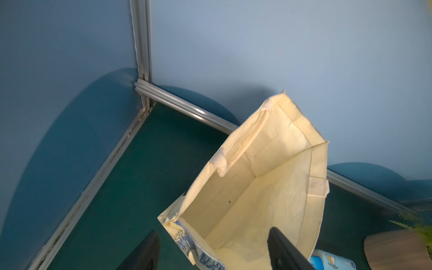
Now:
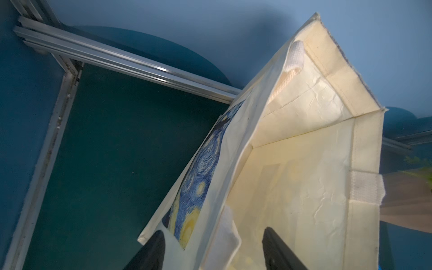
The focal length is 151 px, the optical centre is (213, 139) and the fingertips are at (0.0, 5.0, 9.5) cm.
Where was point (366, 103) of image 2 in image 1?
[317, 138]
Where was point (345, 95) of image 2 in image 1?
[306, 133]
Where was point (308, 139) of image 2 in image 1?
[290, 163]
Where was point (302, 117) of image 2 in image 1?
[284, 147]
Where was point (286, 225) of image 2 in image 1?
[268, 217]
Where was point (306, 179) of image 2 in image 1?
[283, 185]
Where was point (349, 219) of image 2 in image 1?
[307, 206]
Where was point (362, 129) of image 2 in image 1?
[316, 153]
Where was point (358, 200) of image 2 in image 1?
[312, 194]
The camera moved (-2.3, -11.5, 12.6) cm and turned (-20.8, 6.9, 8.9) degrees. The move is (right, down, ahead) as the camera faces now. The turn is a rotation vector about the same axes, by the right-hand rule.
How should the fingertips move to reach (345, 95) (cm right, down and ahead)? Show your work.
Match in image 1: (306, 133)
Lens distortion: small
Corrected for the turn = (306, 133) rotated by (20.8, -6.9, -8.9) degrees = (284, 63)
Disparity in x = 284 − 345 = -61 px
Pixels from centre = 284 − 213 = 71 px
Depth = (focal length × move right − pixels from centre × move ahead) ÷ disparity = (151 × (-2.3) − 71 × 12.6) ÷ (-61) = (-347.3 − 894.6) ÷ (-61) = -1241.9 ÷ (-61) = 20.4 cm
Right of the camera ≈ 18.0 cm
Down from the camera ≈ -5.6 cm
Offset = (right, down, depth) − fingertips = (18.0, -5.6, 20.4) − (0.0, 5.0, 9.5) = (18.0, -10.6, 10.9) cm
Between the fingers? no
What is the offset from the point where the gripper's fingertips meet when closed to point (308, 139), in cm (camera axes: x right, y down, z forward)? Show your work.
Match in image 1: (290, 163)
Lens distortion: small
Corrected for the turn = (290, 163) rotated by (20.8, -6.9, -8.9) degrees = (268, 97)
Disparity in y = 97 − 139 = -42 px
Pixels from centre = 97 − 139 = -42 px
Depth = (focal length × move down − pixels from centre × move ahead) ÷ disparity = (151 × (-11.5) − (-42) × 12.6) ÷ (-42) = (-1736.5 − (-529.2)) ÷ (-42) = -1207.3 ÷ (-42) = 28.7 cm
Right of the camera = (x − centre x) × depth ÷ focal length = (308 − 213) × 28.7 ÷ 151 = 18.1 cm
Down from the camera = (y − centre y) × depth ÷ focal length = (139 − 139) × 28.7 ÷ 151 = 0.0 cm
Offset = (right, down, depth) − fingertips = (18.1, 0.0, 28.7) − (0.0, 5.0, 9.5) = (18.1, -5.0, 19.2) cm
Between the fingers? no
